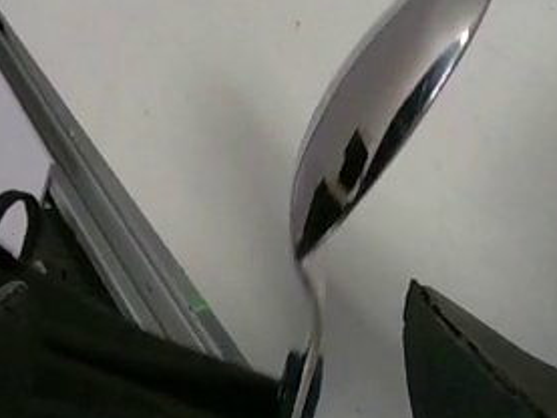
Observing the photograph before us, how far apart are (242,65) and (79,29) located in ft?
0.521

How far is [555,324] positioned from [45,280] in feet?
0.489

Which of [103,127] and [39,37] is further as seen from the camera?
[39,37]

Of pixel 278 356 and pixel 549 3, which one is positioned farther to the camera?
pixel 278 356

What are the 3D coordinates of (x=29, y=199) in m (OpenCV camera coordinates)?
(-0.160, -0.006, 0.500)

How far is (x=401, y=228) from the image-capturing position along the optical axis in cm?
28.1

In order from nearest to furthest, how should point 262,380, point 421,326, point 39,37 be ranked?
point 421,326 < point 262,380 < point 39,37

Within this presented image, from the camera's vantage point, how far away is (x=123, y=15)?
1.381ft

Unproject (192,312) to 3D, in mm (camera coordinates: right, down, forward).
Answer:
(-42, 51, 384)

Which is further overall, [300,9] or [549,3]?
[300,9]

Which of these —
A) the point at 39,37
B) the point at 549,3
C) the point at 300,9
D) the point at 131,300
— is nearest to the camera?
the point at 549,3

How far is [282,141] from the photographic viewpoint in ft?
1.073

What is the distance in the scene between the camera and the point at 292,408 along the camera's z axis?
0.180 m

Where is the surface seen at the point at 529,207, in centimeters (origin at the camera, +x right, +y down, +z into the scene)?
(7.7, 0.0, 24.3)

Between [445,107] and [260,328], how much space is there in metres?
0.133

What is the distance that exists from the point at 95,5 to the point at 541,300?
0.309 meters

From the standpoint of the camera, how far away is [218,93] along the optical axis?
14.15 inches

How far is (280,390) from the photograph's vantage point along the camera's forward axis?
183 mm

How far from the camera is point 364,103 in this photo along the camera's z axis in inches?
5.49

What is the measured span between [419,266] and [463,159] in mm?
41

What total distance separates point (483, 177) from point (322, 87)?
81mm

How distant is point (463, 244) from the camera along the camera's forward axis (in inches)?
10.30

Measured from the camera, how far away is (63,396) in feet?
0.543
